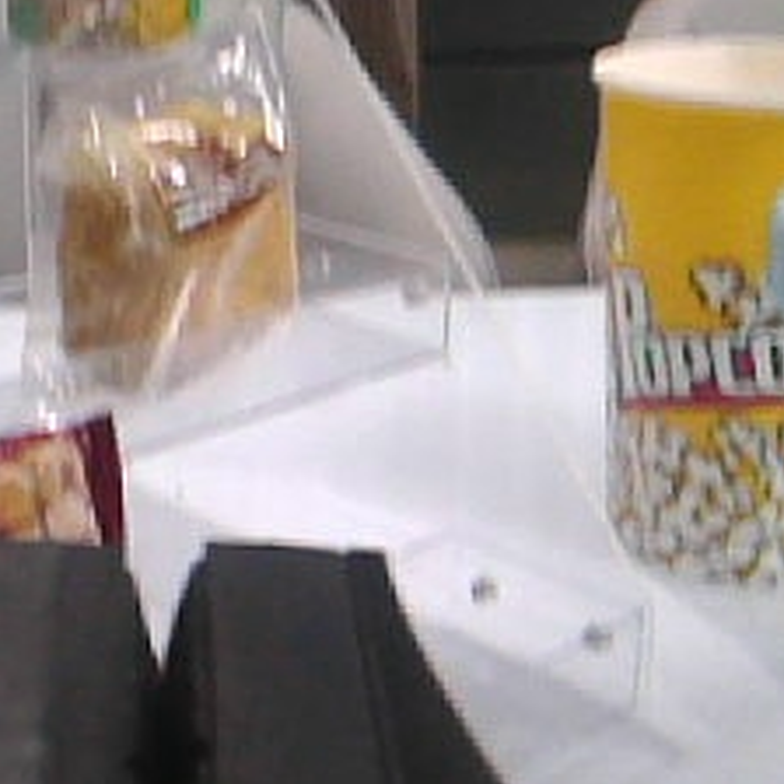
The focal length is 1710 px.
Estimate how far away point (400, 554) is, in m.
0.641
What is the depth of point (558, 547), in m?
0.648
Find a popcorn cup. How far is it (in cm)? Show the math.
Position in the image: (733, 456)
Edges: (767, 583), (779, 41)
Size in pixels = √((779 − 767)² + (583 − 41)²) = 542 px
Real size ≈ 20.0 cm
Distance = focal length × real size ÷ size in pixels = 1710 × 20.0 ÷ 542 = 63.1 cm
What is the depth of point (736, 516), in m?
0.606
